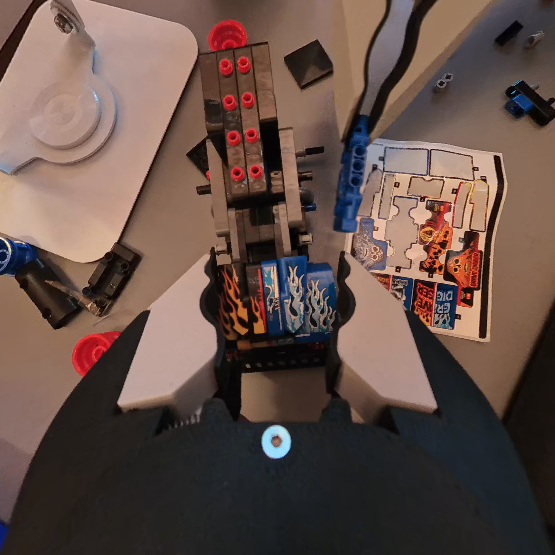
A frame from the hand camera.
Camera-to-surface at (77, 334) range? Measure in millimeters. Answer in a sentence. I'd say 191 mm.
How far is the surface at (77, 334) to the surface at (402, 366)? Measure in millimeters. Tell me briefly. Roughly 233 mm.
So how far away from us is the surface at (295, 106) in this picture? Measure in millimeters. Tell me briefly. About 197 mm from the camera.
